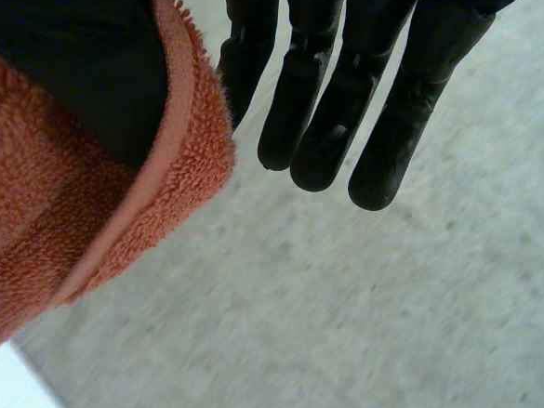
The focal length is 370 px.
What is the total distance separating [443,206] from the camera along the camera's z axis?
0.574m

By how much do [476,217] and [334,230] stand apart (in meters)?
0.217

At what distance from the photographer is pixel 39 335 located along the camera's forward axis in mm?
562

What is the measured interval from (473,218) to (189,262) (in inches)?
17.50

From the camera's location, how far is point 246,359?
21.12 inches

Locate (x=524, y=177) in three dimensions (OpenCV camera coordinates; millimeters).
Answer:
(394, -41, 578)

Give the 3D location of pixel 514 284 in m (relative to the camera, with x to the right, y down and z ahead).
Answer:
(0.352, 0.117, 0.540)

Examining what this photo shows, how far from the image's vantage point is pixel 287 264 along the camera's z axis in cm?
56.7

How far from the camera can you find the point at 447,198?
0.577 m

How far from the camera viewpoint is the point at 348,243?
56.9 cm

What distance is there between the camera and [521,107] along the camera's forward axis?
608mm

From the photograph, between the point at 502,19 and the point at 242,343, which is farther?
the point at 502,19

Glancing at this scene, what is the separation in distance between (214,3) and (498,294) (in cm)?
69.9

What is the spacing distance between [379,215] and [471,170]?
164mm

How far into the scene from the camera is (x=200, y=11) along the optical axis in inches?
27.37

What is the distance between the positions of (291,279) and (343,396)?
0.578ft

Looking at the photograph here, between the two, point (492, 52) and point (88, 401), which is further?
point (492, 52)

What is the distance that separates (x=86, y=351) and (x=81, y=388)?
0.172 ft

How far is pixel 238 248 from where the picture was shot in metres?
0.577

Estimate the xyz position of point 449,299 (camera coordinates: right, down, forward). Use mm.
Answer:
(258, 139, 540)
